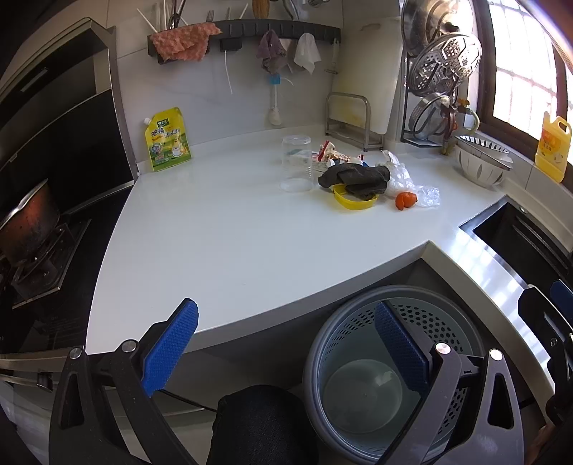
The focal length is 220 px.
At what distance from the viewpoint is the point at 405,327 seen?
0.08 metres

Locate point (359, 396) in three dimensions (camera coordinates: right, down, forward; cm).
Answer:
(15.8, 34.4, 37.2)

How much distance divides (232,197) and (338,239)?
21.0 centimetres

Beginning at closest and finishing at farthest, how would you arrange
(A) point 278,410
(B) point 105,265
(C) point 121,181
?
(A) point 278,410, (B) point 105,265, (C) point 121,181

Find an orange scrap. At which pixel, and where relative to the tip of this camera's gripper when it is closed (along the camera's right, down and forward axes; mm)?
(405, 200), offset (207, -101, 207)

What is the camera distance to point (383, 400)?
34.4 centimetres

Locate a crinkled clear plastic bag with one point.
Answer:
(408, 181)

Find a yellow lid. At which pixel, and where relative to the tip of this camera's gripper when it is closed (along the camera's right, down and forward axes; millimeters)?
(353,202), offset (104, -92, 199)

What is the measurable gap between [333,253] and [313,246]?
0.03 meters

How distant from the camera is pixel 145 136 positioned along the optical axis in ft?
1.62

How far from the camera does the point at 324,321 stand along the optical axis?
292 millimetres

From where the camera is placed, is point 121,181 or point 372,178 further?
point 121,181

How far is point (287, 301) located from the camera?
0.22 meters

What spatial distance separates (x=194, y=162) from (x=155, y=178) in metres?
0.12

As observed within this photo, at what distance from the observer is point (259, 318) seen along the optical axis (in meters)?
0.21

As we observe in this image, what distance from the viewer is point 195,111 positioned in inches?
21.08

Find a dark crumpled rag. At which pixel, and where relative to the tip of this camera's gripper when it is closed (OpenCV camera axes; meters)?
(355, 177), offset (0.113, -0.136, 0.209)

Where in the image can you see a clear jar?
(296, 163)

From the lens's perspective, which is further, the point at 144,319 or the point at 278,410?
the point at 278,410

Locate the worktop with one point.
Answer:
(222,243)

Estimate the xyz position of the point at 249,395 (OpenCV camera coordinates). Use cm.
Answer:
(-5.2, 21.9, 24.7)

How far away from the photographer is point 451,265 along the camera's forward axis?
247mm

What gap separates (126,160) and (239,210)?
42.4 cm
